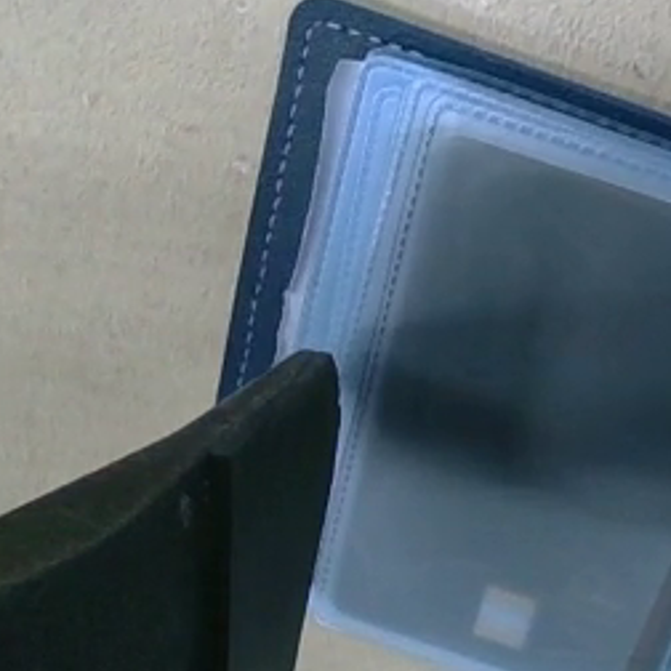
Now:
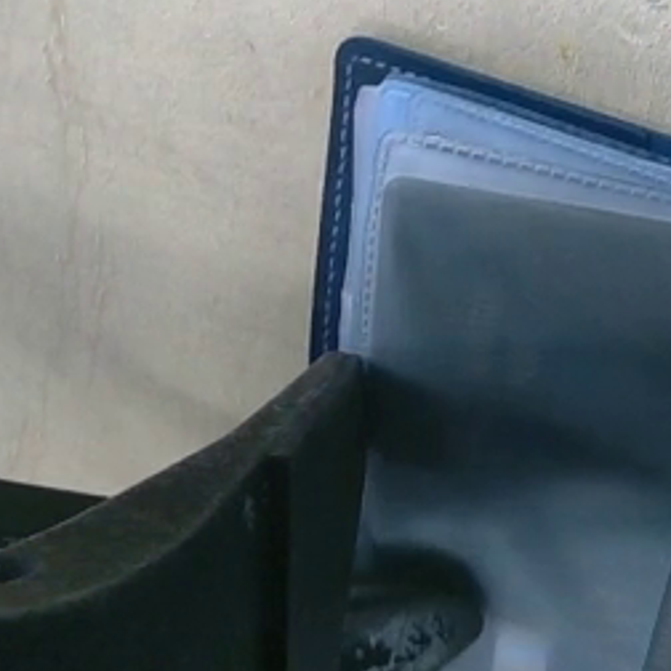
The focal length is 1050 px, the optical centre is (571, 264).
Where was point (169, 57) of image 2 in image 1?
out of view
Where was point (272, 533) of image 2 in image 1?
on the gripper
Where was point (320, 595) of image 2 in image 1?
on the gripper
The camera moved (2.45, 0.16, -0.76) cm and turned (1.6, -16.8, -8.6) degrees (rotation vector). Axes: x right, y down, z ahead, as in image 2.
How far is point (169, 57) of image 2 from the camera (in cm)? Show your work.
In image 1: out of view, so can't triangulate
Depth ≈ 20.1 cm
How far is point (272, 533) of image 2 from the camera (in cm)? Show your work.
In image 1: it moves with the camera, so can't triangulate
Depth ≈ 10.0 cm
